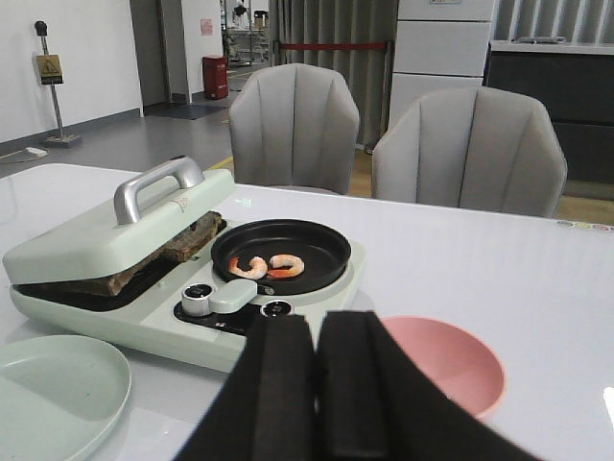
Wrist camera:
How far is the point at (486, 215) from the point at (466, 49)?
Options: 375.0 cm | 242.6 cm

242.6 cm

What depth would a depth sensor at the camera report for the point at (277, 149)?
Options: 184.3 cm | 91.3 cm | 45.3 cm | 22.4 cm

184.3 cm

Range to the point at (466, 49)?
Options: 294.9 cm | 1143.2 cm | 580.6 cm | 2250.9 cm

294.9 cm

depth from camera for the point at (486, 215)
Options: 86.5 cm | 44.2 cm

86.5 cm

